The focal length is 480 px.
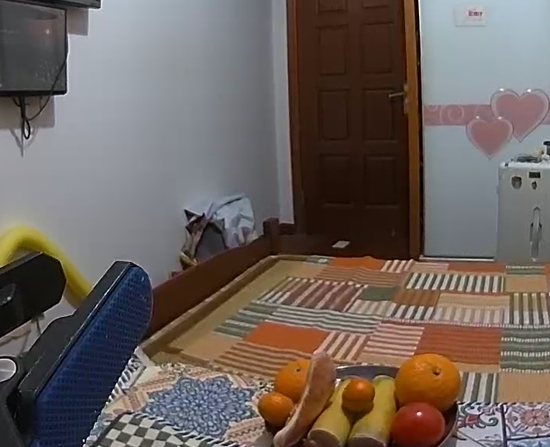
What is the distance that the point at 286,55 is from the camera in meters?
3.032

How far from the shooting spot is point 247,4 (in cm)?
269.0

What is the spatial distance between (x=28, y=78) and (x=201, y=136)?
1154mm

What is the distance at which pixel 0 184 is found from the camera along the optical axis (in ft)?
4.376

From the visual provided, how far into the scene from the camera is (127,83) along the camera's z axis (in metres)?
1.844

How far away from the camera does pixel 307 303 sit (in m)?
1.294

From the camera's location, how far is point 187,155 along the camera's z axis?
227.8 cm

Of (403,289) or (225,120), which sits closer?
(403,289)

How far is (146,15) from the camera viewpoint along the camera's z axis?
6.185 feet

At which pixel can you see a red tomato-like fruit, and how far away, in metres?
(419, 425), 0.393 metres

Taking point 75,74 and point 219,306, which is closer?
point 219,306

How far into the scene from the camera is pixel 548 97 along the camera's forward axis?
1898 mm

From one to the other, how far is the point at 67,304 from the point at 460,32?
2.060 m

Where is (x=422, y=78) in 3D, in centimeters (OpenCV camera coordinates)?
(70.7, -69.1, 215.6)

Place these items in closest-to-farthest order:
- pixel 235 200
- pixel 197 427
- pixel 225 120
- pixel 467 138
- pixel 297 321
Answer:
pixel 197 427 → pixel 297 321 → pixel 467 138 → pixel 235 200 → pixel 225 120

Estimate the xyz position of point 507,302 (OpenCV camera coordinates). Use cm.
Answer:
(59.1, 22.5, 113.5)

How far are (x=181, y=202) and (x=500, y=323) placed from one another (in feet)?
5.268

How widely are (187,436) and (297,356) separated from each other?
551mm
